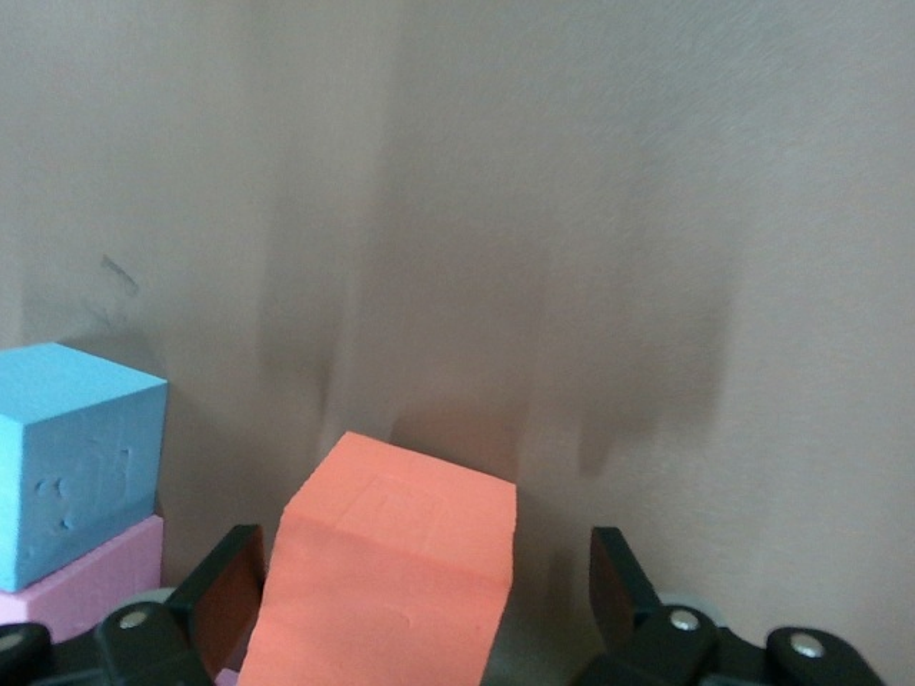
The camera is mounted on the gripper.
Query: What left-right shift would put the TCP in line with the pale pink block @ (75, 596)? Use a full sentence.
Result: The left-right offset of the pale pink block @ (75, 596) with respect to the end effector is 5.1 inches to the left.
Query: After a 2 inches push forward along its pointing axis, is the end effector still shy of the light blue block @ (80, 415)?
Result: No
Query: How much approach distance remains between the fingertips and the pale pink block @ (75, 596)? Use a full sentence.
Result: Along the tool axis, the pale pink block @ (75, 596) sits beyond the tool tip by 1.2 inches.
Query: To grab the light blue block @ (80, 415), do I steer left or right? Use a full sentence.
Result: From the hand's current position, the light blue block @ (80, 415) is to the left.
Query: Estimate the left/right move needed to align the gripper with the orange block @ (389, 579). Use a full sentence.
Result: Centering the tool tip on the orange block @ (389, 579) calls for a sideways translation of 0.3 inches to the left.
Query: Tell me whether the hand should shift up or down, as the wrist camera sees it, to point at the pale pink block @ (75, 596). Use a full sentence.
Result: Seen from the hand camera, aiming at the pale pink block @ (75, 596) calls for a shift down.
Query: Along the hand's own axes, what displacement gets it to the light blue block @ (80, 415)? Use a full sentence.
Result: The fingertips will meet the light blue block @ (80, 415) after a gripper-frame move of 4.7 inches to the left, 1.5 inches up and 1.0 inches forward.
